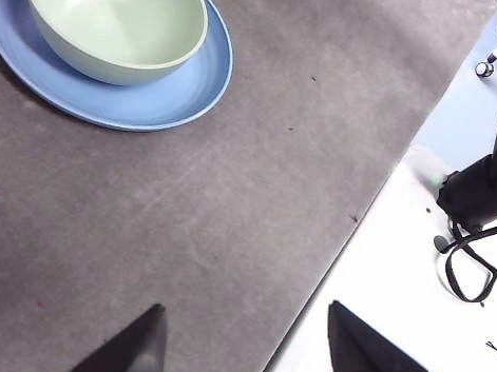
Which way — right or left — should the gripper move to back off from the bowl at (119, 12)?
right
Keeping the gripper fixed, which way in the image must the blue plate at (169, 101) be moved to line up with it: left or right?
right
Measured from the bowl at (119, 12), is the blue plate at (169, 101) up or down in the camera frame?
down
